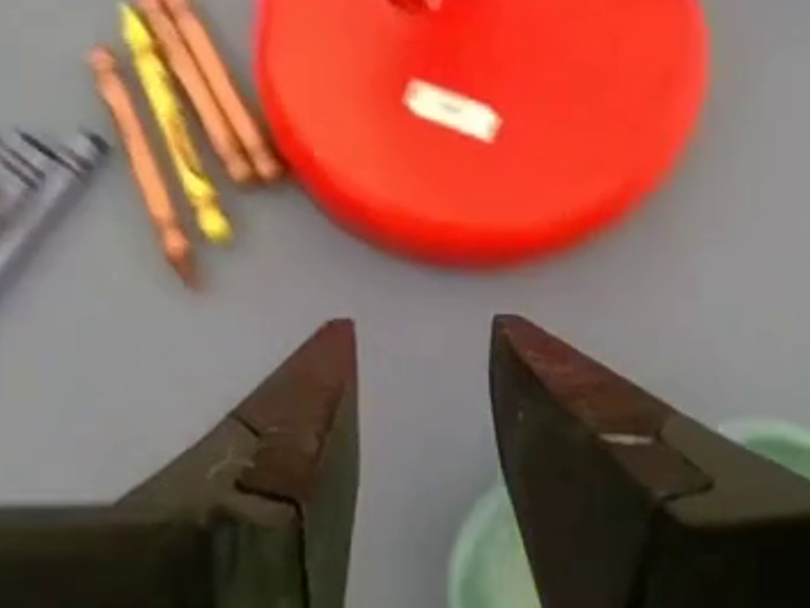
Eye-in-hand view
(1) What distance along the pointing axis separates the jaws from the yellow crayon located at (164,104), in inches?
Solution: 6.2 in.
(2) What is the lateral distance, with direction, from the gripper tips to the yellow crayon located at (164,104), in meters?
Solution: 0.073 m to the left.
